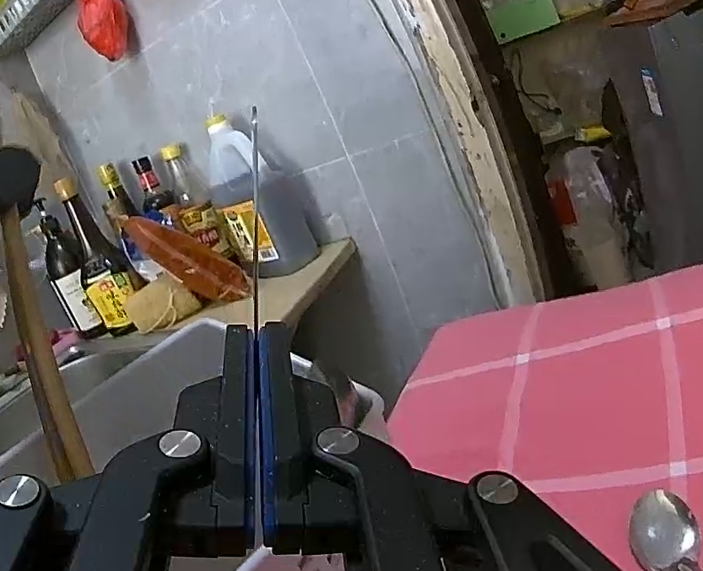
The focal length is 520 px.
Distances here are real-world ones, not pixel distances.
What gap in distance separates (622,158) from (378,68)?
1162 mm

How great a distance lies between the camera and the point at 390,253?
793 mm

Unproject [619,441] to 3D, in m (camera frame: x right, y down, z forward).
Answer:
(0.154, 0.091, 0.257)

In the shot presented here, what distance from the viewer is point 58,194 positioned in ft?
2.321

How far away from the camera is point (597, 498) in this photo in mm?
235

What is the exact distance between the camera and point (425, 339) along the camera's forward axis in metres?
0.842

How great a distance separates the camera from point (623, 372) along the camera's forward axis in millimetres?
292

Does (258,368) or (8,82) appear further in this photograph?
(8,82)

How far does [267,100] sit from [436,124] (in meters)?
0.258

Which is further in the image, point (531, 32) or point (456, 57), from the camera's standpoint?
point (531, 32)

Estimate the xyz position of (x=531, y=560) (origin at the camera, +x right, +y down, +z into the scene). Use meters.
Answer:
(0.026, 0.038, 0.061)

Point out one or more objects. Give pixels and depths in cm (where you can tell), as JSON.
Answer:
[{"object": "pink checked cloth", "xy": [620, 356], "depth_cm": 30.3}, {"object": "thin metal utensil", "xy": [256, 212]}]

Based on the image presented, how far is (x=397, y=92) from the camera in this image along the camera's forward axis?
0.674 metres

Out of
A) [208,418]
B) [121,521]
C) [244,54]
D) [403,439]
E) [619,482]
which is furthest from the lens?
[244,54]

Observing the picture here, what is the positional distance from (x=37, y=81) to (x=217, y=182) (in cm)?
53.6

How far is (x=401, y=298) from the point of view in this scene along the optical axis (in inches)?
32.44

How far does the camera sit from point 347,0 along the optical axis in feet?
2.065

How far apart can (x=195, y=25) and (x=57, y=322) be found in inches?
23.31
